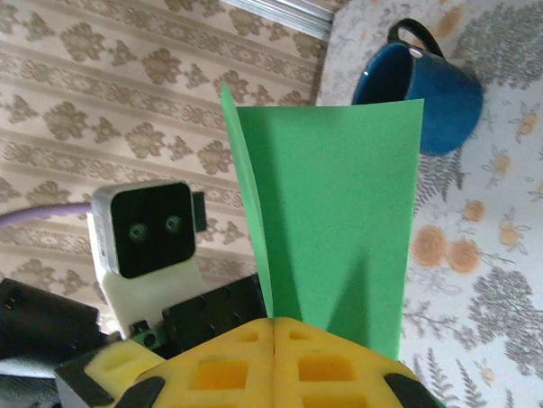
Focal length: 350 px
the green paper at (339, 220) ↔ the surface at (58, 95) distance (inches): 25.7
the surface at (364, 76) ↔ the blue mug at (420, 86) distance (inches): 3.1
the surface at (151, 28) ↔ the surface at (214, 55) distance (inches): 4.8
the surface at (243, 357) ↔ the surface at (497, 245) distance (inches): 10.7
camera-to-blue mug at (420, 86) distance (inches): 10.9
